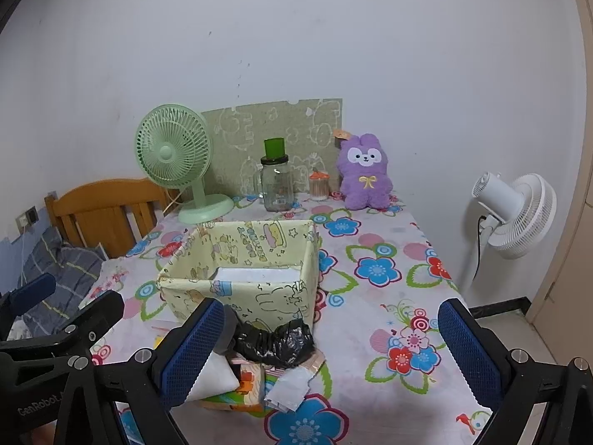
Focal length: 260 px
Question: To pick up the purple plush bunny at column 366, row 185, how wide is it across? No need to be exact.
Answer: About 119 millimetres across.

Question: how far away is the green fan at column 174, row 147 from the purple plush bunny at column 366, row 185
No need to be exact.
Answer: Around 477 millimetres, point to point.

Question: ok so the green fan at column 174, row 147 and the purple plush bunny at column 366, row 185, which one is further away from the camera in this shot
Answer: The purple plush bunny is the farther one.

